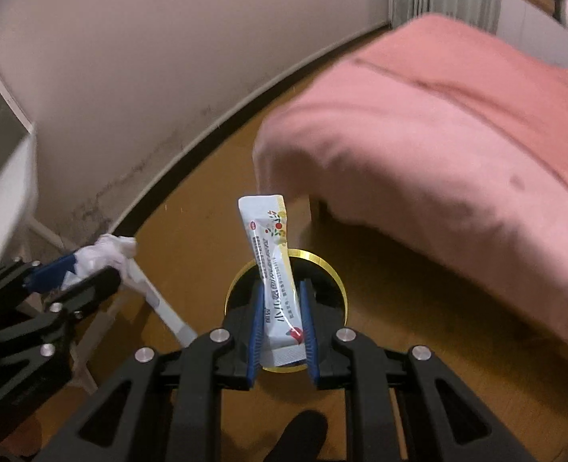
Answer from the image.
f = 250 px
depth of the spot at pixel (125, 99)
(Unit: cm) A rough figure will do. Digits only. 62
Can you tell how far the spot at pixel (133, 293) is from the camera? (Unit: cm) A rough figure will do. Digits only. 77
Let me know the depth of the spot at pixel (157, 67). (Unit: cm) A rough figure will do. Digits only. 64
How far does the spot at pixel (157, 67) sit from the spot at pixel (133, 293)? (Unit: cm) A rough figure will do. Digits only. 83
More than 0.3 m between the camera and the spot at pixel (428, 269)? Yes.
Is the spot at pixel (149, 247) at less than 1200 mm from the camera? Yes.
